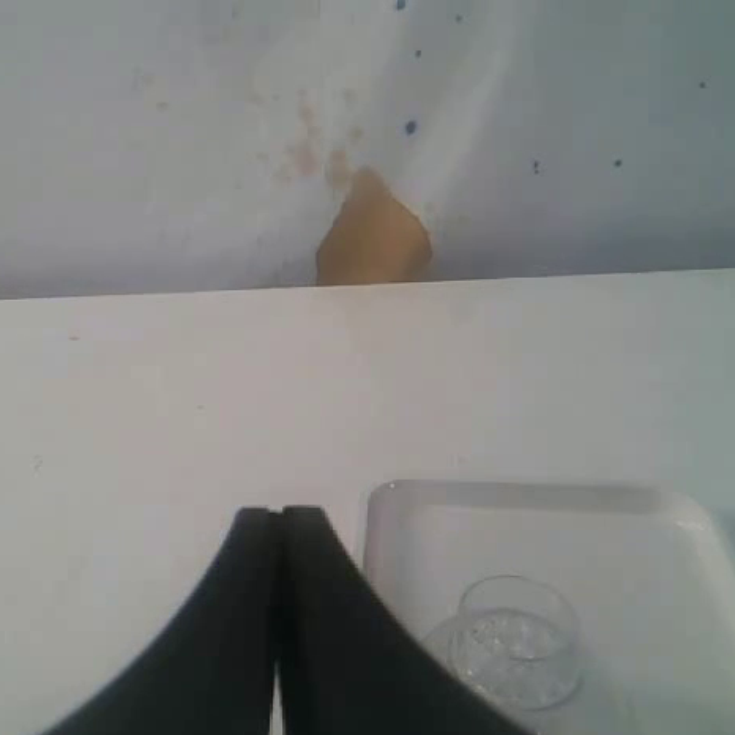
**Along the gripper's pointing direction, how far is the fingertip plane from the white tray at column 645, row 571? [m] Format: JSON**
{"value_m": 0.213}

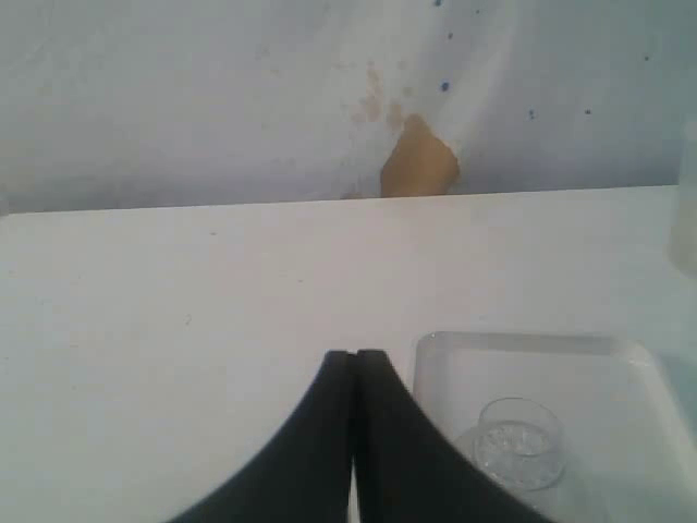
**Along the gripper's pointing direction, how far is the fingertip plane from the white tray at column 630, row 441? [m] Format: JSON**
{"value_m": 0.170}

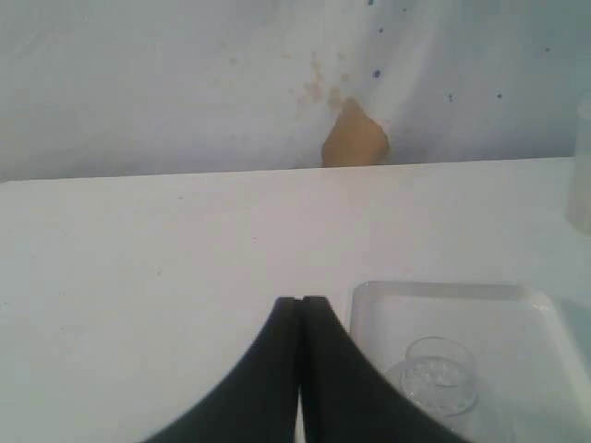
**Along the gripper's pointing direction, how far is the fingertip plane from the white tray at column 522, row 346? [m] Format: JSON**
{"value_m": 0.196}

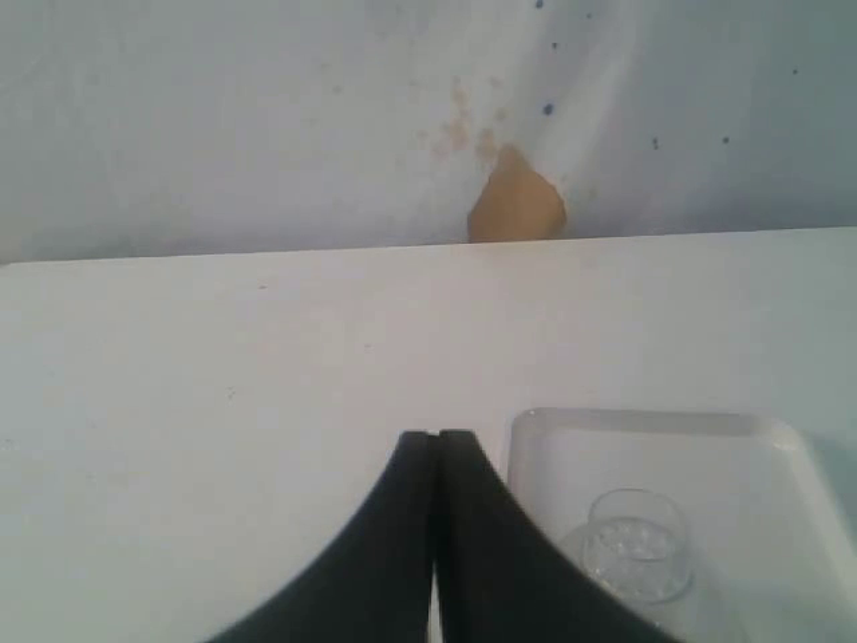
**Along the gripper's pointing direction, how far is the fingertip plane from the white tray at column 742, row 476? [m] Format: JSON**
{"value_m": 0.221}

